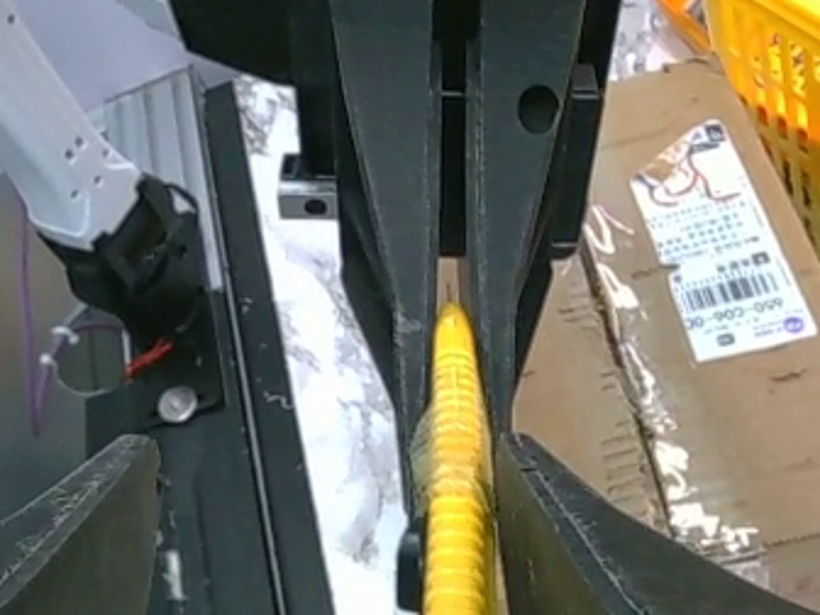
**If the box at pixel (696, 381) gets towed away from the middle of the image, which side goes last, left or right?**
left

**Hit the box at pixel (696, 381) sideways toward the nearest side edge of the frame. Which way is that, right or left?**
right

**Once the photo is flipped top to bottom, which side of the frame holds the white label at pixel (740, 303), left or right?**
right

